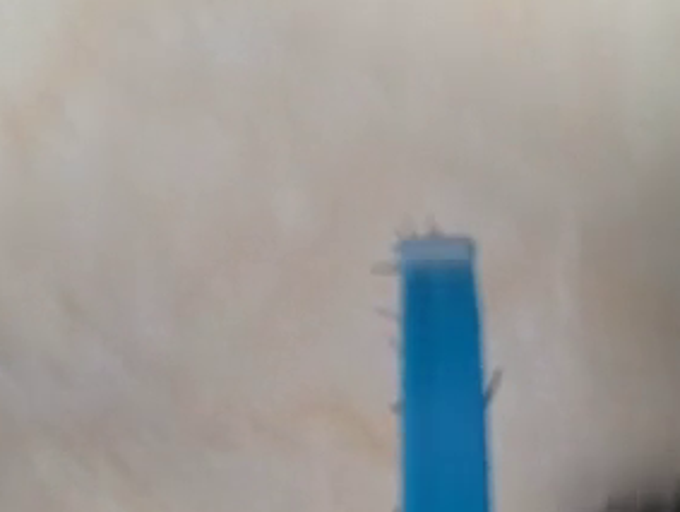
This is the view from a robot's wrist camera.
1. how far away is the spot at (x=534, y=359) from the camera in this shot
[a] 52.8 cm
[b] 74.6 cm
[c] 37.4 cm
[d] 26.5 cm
[d] 26.5 cm
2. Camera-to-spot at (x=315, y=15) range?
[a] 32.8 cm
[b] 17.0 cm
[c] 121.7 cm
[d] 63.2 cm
[a] 32.8 cm
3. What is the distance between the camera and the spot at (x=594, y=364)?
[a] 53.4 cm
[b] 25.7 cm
[b] 25.7 cm
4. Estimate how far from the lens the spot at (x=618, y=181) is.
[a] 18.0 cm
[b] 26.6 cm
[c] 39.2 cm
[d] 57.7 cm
[b] 26.6 cm
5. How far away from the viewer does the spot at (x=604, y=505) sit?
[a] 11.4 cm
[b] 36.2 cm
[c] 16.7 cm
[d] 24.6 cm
[d] 24.6 cm
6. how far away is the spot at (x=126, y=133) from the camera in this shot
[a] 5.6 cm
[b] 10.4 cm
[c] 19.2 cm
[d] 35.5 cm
[d] 35.5 cm
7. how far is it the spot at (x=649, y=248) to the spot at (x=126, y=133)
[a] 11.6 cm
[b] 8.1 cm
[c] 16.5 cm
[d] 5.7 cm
[c] 16.5 cm
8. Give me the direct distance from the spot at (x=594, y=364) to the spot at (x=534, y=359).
1.4 cm.
